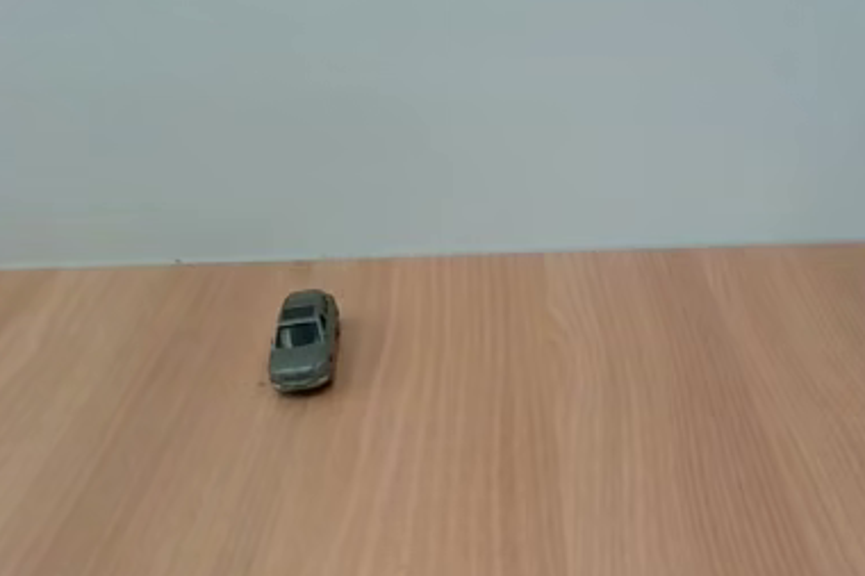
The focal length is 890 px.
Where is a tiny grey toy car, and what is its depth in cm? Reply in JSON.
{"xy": [306, 335], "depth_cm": 38.5}
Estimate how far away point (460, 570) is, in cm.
29.5
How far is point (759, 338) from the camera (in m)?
0.410
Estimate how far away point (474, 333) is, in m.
0.421
